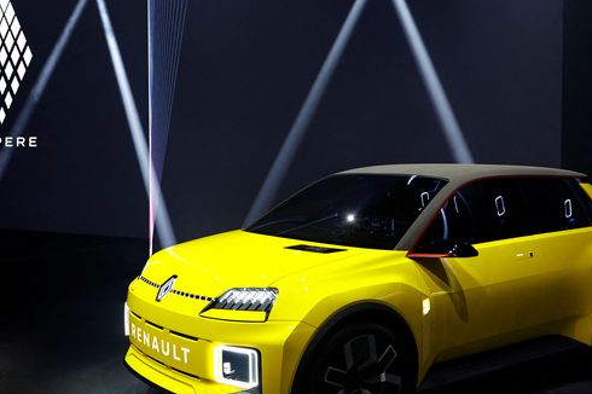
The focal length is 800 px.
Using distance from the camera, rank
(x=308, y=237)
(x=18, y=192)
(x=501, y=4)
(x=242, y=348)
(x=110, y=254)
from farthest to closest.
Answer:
(x=18, y=192) → (x=110, y=254) → (x=501, y=4) → (x=308, y=237) → (x=242, y=348)

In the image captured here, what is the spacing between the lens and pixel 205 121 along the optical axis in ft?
33.4

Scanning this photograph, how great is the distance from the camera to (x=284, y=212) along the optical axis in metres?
5.16

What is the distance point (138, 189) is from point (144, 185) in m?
0.12

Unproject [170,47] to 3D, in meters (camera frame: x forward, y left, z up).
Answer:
(10.36, 1.64, 1.96)

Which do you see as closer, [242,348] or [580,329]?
[242,348]

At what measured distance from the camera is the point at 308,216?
4994mm

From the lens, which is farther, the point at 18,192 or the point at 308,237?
the point at 18,192

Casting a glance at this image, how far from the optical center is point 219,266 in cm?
407

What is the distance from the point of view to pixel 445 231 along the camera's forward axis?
14.6ft

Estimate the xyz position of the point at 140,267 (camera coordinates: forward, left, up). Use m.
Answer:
(9.06, 1.77, -0.81)

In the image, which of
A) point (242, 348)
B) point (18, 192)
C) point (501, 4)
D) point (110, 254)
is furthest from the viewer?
point (18, 192)

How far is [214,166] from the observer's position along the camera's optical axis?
10.2 m

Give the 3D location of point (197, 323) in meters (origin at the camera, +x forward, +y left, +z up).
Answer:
(3.79, 0.47, -0.60)

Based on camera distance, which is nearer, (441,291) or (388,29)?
(441,291)

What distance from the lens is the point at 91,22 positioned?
11127 mm

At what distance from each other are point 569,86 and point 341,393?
17.6ft

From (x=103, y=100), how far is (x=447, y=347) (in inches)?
317

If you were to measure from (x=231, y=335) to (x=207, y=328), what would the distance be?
5.3 inches

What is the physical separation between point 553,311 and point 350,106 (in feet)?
16.0

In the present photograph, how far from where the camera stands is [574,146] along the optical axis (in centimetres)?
815

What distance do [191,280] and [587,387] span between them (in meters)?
2.60

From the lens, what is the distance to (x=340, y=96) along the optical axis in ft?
30.4
